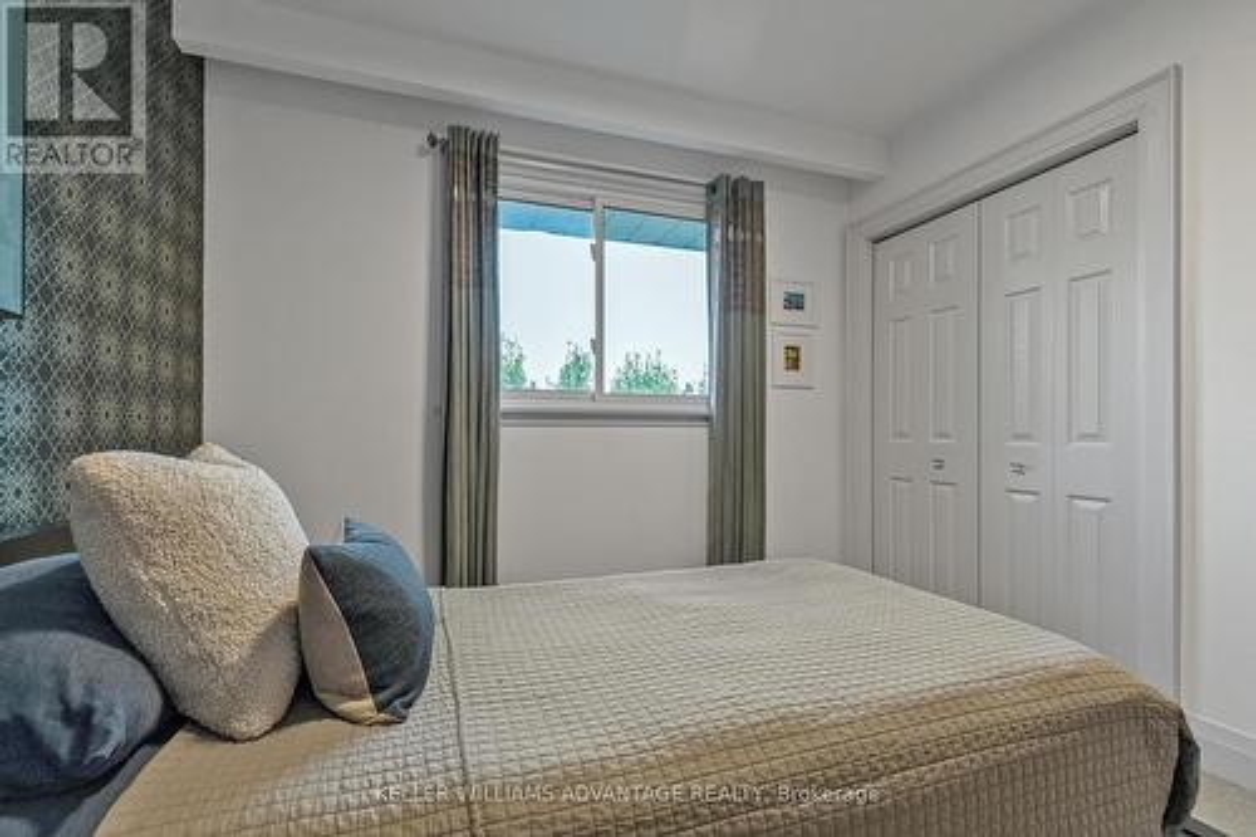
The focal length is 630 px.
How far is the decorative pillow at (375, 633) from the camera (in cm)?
101.0
